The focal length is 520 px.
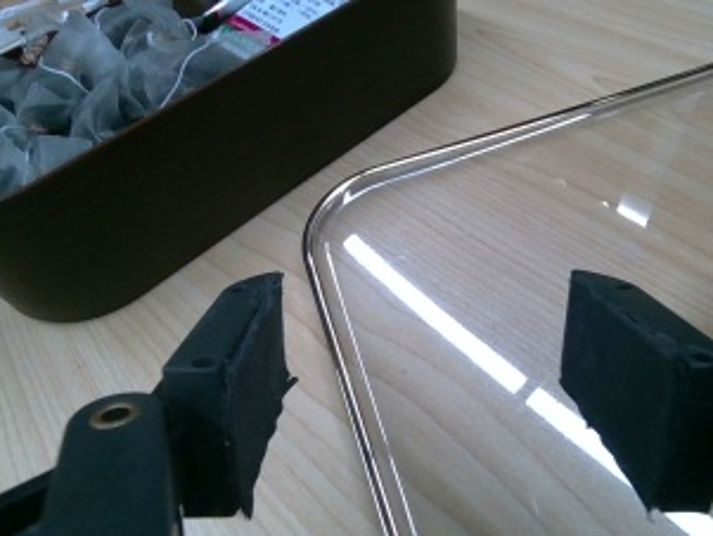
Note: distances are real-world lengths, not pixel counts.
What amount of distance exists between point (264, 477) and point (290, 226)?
10.2 centimetres

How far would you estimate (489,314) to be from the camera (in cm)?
17.8

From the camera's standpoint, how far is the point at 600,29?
0.271 meters

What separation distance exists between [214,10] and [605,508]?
0.252 metres

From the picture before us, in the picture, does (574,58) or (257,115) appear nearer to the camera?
(257,115)

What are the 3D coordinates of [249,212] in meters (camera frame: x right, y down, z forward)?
(-0.045, -0.024, 0.221)

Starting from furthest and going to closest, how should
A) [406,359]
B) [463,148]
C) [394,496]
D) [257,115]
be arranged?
[463,148] → [257,115] → [406,359] → [394,496]

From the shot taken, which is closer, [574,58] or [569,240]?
[569,240]

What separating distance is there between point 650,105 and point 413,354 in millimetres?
164

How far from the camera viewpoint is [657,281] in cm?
17.4

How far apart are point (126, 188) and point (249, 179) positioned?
0.049m

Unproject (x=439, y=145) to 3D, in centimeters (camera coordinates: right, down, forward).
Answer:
(3.8, -5.6, 23.5)

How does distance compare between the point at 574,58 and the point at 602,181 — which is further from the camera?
the point at 574,58

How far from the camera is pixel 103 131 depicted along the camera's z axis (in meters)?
0.200

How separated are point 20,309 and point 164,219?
0.069 meters

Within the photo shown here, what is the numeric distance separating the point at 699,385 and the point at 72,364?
0.200 meters

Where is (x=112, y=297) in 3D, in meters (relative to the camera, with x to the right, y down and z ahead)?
(-0.093, 0.011, 0.201)

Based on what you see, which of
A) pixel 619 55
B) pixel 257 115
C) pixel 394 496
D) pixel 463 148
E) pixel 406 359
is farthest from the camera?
pixel 619 55

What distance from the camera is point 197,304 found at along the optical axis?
7.95 inches

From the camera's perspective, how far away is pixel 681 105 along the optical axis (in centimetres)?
22.5

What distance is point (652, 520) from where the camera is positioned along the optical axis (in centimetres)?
13.2

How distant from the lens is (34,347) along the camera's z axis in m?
0.203

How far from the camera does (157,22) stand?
0.225m
